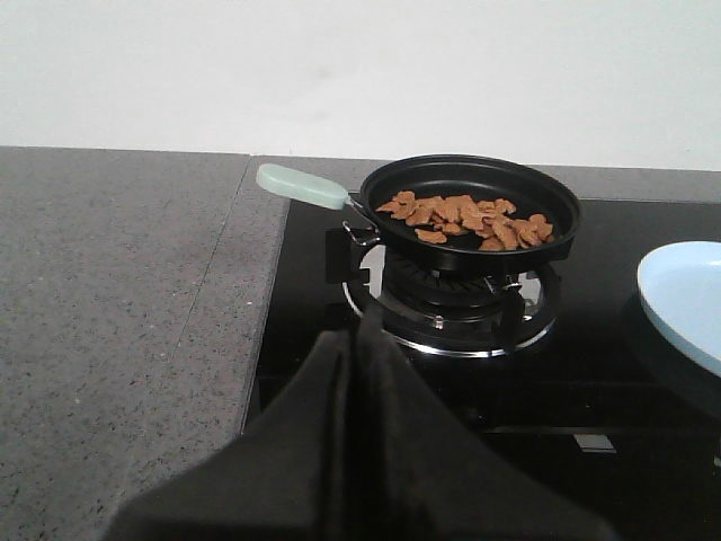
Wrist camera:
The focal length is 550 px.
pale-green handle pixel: <302, 185>
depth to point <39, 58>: 62.2 centimetres
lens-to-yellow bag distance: yellow bag not visible
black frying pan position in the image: <472, 211>
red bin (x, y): not in view
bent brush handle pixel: no bent brush handle in view
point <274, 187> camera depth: 37.0 centimetres
